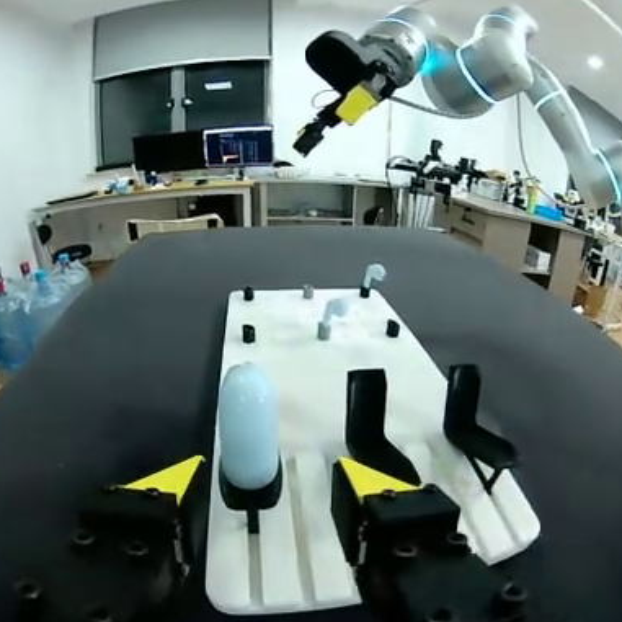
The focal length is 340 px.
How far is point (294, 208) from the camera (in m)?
2.581
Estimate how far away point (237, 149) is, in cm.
229.1
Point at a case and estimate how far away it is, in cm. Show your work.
Location: (248, 420)
Opposite edges: (219, 426), (278, 426)
Size in the image = 278 - 219 = 59 px
Real size ≈ 2.3 cm
Distance = focal length * real size / size in the image = 340 * 2.3 / 59 = 13.3 cm
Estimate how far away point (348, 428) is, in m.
0.168
